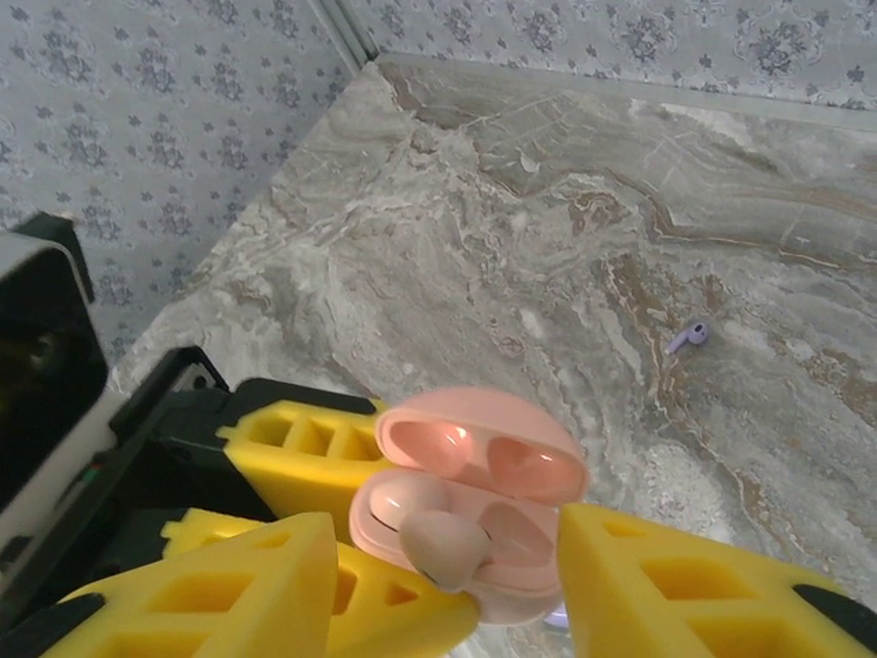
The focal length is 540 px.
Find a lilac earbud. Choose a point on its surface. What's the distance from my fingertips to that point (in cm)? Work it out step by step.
Where the fingertips would meet: at (446, 532), depth ≈ 9.3 cm
Lilac earbud: at (695, 335), depth ≈ 37.4 cm
Ahead = object depth − fingertip depth = 37.4 − 9.3 = 28.1 cm
Right of the fingertips ≈ 17.8 cm
Down from the fingertips ≈ -3.2 cm
Distance = √(ahead² + right² + down²) = √(28.1² + 17.8² + (-3.2)²) = 33.4 cm
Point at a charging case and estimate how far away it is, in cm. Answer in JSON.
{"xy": [510, 465], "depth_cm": 11.5}
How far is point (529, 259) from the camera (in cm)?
47.4
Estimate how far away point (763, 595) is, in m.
0.06
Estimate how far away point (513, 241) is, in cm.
49.2
